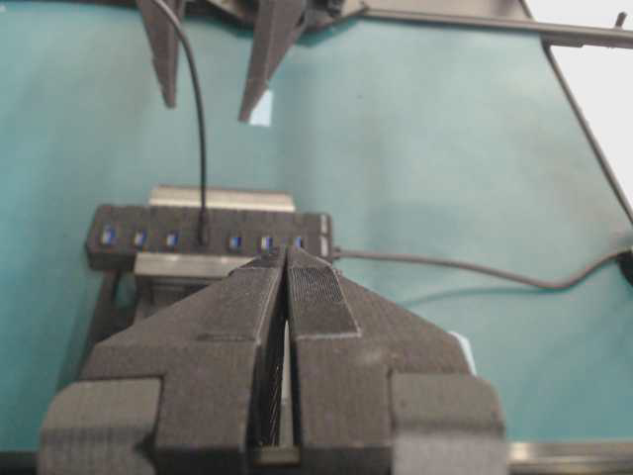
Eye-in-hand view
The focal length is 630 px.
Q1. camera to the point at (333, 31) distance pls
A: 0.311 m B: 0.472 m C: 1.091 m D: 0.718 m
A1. D

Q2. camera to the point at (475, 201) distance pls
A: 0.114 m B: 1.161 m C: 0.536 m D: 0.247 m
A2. C

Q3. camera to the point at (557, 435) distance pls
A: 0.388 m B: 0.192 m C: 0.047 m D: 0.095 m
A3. A

